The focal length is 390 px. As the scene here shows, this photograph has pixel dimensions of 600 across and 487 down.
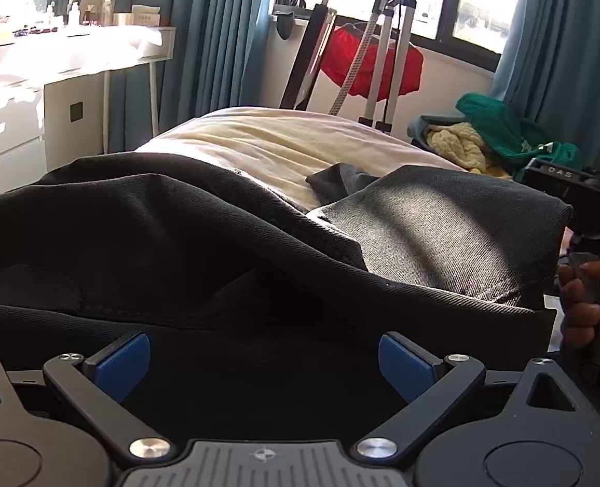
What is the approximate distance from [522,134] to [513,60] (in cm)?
32.6

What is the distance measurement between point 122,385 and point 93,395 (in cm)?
3.6

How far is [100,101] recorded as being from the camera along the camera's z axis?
1.71 m

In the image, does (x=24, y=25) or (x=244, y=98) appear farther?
(x=244, y=98)

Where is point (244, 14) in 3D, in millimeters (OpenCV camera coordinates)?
(-228, -1028, 1500)

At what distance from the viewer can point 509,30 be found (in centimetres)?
132.0

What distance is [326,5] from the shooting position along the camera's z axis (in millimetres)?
858

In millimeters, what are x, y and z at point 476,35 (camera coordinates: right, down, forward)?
(868, -987, 1523)

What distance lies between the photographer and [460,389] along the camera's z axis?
82 mm

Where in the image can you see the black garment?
(168, 255)

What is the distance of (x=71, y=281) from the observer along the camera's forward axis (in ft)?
0.62

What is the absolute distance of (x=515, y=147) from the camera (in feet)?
4.45

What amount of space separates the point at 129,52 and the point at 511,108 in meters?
1.62

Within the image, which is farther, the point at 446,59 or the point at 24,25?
the point at 446,59

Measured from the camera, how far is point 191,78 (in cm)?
167.8

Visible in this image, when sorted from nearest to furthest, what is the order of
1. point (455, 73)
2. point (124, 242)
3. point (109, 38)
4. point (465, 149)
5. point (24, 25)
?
point (124, 242)
point (24, 25)
point (109, 38)
point (465, 149)
point (455, 73)

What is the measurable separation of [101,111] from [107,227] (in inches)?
75.55

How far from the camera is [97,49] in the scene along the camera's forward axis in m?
1.08
